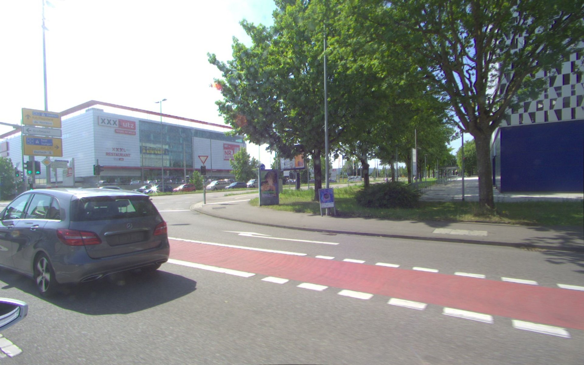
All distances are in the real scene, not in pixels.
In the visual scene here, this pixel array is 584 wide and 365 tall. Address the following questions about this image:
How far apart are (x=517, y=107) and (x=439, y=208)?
5.38m

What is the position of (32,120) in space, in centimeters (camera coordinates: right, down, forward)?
(-1629, -407, 1870)

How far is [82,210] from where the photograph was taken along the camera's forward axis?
4.27m

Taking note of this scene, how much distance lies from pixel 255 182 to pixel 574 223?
5458cm

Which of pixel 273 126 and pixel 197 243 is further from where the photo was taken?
pixel 273 126

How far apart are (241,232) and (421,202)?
481 inches

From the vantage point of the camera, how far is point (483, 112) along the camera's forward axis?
11221 mm

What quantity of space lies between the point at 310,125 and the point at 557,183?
18378 millimetres

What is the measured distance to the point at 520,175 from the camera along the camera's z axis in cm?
2196

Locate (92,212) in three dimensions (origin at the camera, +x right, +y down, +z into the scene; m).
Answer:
(-2.84, 0.33, 4.23)

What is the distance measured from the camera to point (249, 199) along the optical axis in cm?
2603

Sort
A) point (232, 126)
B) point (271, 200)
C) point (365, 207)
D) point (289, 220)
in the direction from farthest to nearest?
point (232, 126) > point (271, 200) > point (365, 207) > point (289, 220)

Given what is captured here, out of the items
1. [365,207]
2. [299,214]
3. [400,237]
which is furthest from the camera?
[365,207]

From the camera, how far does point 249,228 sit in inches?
464

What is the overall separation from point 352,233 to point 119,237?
7.51 metres

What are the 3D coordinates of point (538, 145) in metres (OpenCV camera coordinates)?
(17.62, -2.96, 21.36)

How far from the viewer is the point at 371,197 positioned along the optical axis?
1612 cm

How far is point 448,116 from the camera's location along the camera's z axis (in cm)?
1143

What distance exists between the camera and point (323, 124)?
51.5 feet

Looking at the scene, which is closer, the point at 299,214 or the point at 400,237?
the point at 400,237

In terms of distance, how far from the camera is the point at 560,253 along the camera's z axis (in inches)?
282

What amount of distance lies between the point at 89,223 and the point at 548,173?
88.6 ft

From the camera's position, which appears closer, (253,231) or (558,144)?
(253,231)
